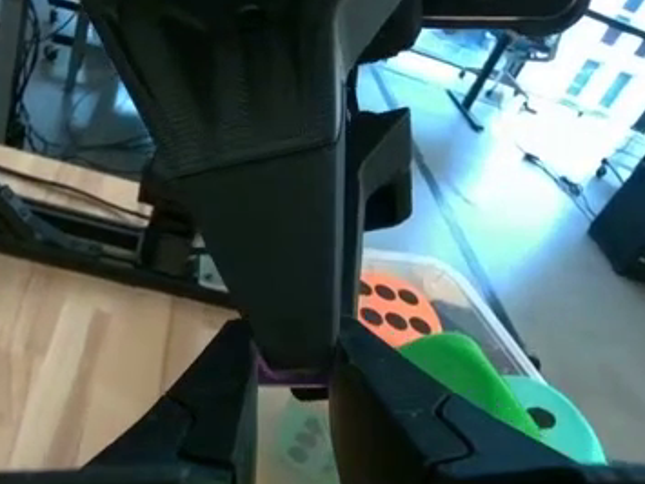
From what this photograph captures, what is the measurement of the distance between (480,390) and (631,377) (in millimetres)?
2575

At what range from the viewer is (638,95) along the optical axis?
4.894m

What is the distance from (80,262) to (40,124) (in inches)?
76.96

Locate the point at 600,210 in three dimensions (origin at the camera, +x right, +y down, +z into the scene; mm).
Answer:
(1559, -179, 3576)

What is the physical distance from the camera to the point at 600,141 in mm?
4776

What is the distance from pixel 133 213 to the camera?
0.641m

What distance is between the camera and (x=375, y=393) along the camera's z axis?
78 millimetres

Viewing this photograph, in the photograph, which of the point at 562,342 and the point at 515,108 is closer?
the point at 562,342

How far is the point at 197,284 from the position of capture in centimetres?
58.0

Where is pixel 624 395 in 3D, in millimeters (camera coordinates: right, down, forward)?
(1138, 588, 2401)

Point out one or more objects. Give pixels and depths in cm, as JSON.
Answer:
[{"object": "purple die", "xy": [293, 370], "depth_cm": 9.8}]

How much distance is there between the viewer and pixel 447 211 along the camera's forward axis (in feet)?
10.283

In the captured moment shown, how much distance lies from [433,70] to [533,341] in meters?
2.997

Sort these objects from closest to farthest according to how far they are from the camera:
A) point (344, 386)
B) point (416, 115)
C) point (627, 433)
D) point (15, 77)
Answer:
point (344, 386) < point (15, 77) < point (627, 433) < point (416, 115)

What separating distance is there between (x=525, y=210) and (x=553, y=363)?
136.7 centimetres

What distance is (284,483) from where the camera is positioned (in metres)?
0.435

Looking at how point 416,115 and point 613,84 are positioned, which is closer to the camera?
point 416,115

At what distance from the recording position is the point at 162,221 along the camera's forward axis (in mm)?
546
